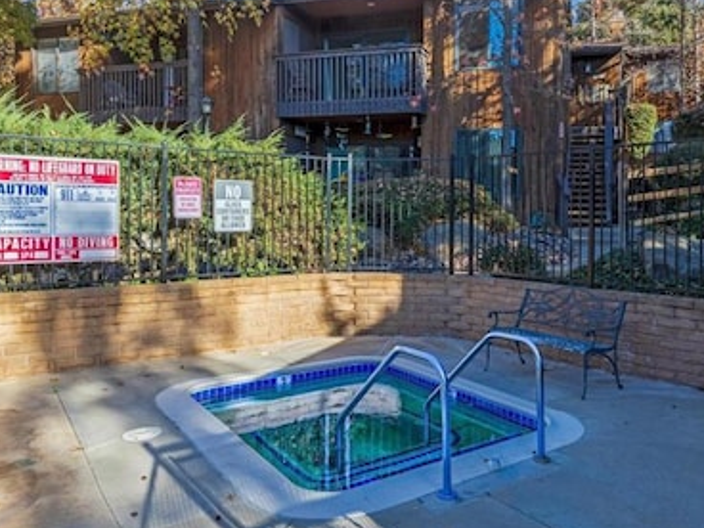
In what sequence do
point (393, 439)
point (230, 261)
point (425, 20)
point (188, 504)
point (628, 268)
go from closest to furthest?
1. point (188, 504)
2. point (393, 439)
3. point (628, 268)
4. point (230, 261)
5. point (425, 20)

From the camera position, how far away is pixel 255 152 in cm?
890

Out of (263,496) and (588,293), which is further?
(588,293)

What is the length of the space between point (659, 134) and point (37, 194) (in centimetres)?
2120

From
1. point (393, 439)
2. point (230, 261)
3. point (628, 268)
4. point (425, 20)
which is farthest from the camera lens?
point (425, 20)

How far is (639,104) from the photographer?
74.0ft

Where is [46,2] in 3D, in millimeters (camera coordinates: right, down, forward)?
(-8692, -7550, 19531)

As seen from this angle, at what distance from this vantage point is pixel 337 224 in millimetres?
9533

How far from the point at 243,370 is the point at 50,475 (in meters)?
2.91

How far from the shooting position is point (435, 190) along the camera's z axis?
11.2 meters

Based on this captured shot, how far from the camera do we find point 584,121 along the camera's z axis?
20.5 m

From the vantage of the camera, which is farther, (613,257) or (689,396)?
(613,257)

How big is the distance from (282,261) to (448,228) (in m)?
2.43

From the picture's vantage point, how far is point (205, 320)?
8320mm

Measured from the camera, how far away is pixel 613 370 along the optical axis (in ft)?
22.2

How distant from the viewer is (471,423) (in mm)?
6100

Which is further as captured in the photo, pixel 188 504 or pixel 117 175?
pixel 117 175

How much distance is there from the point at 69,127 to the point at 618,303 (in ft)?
22.1

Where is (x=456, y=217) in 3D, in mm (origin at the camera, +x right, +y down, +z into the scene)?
(1601, -717, 9776)

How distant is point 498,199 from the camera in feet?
34.7

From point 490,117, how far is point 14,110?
10.4m

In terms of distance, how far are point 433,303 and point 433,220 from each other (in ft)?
6.04

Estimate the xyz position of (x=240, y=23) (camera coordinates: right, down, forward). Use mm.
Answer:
(-2869, -6268, 17107)
